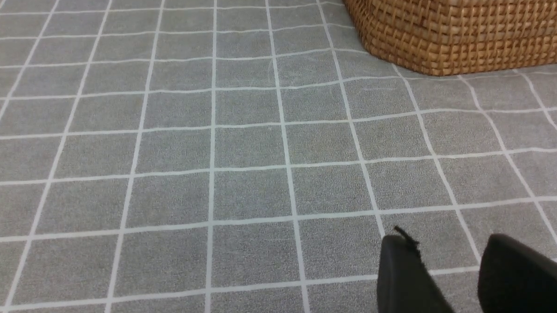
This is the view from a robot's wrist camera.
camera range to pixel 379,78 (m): 0.336
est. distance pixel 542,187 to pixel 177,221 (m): 0.227
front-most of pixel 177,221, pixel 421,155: pixel 177,221
